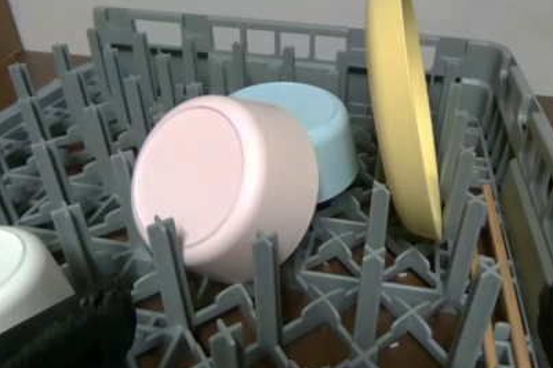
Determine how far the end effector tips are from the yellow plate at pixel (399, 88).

146 mm.

